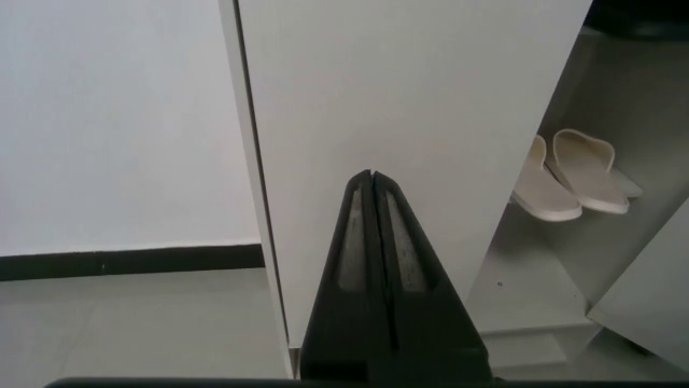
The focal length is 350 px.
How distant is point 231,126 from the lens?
587 millimetres

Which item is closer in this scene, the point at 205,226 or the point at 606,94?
the point at 606,94

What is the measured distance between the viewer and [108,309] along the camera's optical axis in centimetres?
72.1

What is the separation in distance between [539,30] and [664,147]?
33.6cm

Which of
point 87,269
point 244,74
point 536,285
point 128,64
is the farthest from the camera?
point 87,269

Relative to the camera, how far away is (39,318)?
2.317 ft

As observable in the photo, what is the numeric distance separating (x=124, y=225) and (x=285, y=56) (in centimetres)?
62.7

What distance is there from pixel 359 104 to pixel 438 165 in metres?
0.10

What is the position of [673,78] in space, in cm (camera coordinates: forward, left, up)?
(43.9, -41.4, 15.2)

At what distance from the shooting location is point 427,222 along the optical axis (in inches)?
14.61

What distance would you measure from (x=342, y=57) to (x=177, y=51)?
372 millimetres

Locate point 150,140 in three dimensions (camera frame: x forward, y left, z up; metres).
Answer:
(0.596, 0.326, 0.100)

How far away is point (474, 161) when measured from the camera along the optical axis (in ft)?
1.08

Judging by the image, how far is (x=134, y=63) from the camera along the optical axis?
1.696 ft

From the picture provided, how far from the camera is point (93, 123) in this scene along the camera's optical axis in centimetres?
57.0

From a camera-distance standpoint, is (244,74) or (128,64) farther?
(128,64)

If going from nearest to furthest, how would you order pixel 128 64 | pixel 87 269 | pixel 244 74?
1. pixel 244 74
2. pixel 128 64
3. pixel 87 269

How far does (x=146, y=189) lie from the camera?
0.66 meters

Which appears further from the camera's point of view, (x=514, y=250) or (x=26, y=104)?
(x=514, y=250)

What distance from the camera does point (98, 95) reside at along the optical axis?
544 mm

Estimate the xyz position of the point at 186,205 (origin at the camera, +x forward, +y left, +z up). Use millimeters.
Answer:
(686, 303, -11)

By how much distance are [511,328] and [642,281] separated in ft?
0.62

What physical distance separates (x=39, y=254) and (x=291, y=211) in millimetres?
706
